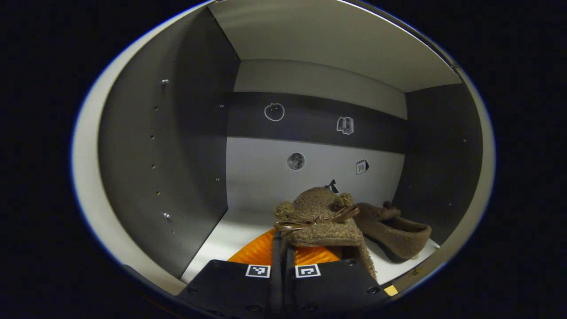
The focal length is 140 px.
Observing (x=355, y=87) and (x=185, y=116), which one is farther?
(x=355, y=87)

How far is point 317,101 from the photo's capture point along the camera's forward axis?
288 mm

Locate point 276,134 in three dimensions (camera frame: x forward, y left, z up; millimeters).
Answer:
(305, 15, 71)

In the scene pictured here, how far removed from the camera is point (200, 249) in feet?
0.567

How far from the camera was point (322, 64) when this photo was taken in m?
0.263

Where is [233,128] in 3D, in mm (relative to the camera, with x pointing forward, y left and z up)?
(301, 114, 87)

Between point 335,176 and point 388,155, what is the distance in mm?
176

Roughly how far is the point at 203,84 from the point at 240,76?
6.02 inches

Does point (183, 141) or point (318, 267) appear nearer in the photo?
point (318, 267)

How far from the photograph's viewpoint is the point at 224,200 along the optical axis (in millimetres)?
317

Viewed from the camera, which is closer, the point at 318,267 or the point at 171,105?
the point at 318,267

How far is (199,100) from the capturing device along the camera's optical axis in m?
0.164

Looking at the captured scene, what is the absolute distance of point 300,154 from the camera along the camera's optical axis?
12.42 inches

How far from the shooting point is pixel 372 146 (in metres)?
0.310

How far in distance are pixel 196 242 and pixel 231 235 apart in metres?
0.082

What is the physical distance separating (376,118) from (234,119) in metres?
0.351

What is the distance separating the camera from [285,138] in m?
0.308

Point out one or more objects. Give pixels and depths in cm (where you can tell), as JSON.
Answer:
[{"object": "white shelf", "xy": [238, 230], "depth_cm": 26.2}, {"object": "shoe cabinet", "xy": [168, 146], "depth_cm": 12.0}, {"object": "fuzzy brown slipper", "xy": [319, 219]}]
